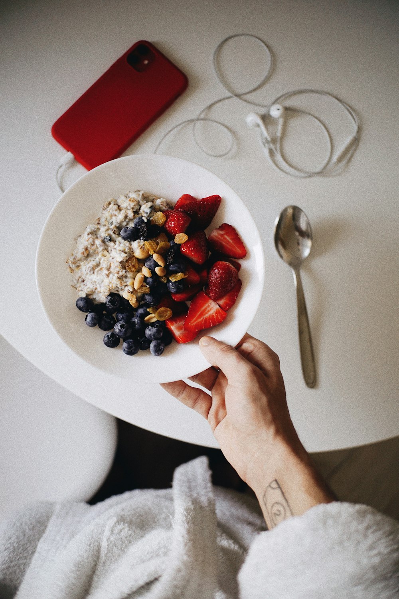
depth of the smartphone: 53.8 centimetres.
farther from viewpoint the sliced strawberry at (199, 209) vs the tangled cable at (277, 114): The tangled cable.
greater camera distance (the point at (109, 144), the point at (70, 258)): The point at (109, 144).
viewer distance to the white bowl at (86, 214): 46.5 centimetres.
depth of the metal spoon: 51.5 centimetres.
distance from the tangled cable at (277, 114) to the metal spoon at (294, 256): 16.4 centimetres.
measured depth of the point at (168, 261): 43.2 centimetres.
range to the point at (336, 332): 52.0 centimetres.
